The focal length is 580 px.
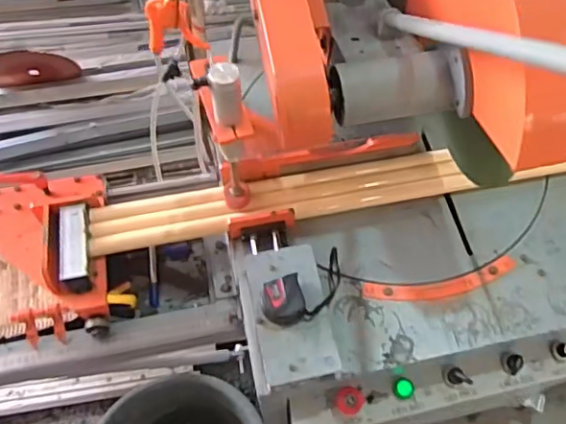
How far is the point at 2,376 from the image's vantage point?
93.0cm

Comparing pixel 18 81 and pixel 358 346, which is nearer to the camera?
pixel 358 346

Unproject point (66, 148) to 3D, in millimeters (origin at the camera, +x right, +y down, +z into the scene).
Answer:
(-650, -194, 1805)

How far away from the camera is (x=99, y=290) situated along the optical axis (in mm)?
911

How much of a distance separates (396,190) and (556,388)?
93.1cm

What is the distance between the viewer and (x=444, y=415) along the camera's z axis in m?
1.435

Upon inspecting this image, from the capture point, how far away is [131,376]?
1.523 meters

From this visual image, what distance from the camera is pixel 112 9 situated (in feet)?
6.896

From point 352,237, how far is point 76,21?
1.616 metres

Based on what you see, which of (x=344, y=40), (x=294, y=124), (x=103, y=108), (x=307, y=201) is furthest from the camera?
(x=103, y=108)

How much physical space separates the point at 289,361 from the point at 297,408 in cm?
15.3

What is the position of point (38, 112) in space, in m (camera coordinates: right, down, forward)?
(-0.741, -0.304, 1.826)

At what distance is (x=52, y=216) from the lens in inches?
36.60

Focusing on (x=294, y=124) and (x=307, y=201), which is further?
(x=307, y=201)

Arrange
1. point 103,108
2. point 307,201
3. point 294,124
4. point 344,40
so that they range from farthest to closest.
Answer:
point 103,108, point 307,201, point 344,40, point 294,124

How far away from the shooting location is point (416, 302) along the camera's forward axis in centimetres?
88.4

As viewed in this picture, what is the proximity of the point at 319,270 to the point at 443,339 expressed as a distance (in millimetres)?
213

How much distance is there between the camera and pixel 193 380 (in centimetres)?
146.6

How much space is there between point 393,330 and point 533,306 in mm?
225

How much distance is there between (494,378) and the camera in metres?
0.922

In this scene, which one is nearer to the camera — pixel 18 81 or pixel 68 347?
pixel 68 347

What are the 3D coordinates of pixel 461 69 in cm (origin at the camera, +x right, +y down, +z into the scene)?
(23.4, -18.5, 73.9)

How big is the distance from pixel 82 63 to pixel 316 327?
145.1 centimetres
